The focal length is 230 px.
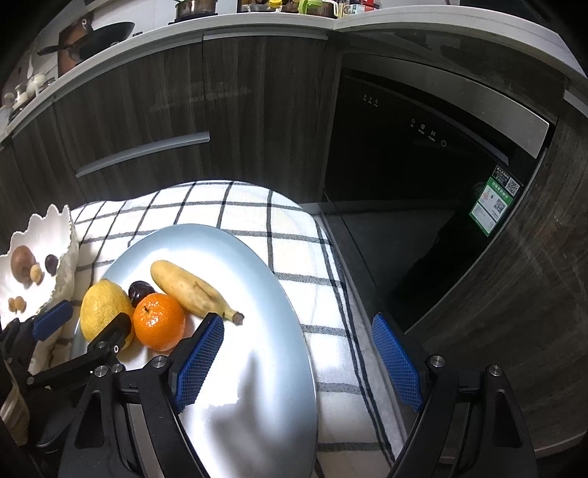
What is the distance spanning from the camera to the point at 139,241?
21.0 cm

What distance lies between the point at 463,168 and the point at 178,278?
371 millimetres

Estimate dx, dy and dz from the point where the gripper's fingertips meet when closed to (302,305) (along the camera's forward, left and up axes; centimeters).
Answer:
(7.5, -0.3, -1.1)

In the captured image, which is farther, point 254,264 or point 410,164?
point 410,164

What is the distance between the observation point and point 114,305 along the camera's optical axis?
0.135 meters

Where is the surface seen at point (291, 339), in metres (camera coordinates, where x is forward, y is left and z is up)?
(0.161, 0.004, -0.065)

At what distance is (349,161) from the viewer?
0.600 meters

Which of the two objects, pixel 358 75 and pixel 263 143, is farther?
pixel 263 143

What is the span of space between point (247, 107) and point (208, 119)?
12.9cm

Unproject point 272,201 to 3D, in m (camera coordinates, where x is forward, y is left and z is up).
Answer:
(0.301, 0.034, 0.070)

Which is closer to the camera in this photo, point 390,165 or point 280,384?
point 280,384

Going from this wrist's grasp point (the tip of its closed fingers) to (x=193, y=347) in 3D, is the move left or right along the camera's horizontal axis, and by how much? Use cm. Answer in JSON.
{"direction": "left", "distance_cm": 4.4}

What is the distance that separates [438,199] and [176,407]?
39.4 centimetres

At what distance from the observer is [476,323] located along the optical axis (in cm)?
24.7

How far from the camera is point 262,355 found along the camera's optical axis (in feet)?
0.537

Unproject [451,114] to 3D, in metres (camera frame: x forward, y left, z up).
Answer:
(0.228, -0.225, 0.202)

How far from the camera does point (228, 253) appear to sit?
0.215m

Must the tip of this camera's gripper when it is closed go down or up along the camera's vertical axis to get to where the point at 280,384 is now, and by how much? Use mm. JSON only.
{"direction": "down", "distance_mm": 60}

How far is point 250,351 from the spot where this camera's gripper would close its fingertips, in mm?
68

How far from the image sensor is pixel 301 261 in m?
0.237

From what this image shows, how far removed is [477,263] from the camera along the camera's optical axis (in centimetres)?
24.4

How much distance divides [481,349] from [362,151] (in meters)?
0.512

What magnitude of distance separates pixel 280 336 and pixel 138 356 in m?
0.133

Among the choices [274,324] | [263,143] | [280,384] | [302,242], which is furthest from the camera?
[263,143]

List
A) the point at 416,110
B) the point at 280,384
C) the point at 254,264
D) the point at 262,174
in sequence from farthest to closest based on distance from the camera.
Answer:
1. the point at 262,174
2. the point at 416,110
3. the point at 254,264
4. the point at 280,384

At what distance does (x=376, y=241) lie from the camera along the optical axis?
54.8 centimetres

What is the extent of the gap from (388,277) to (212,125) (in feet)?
2.224
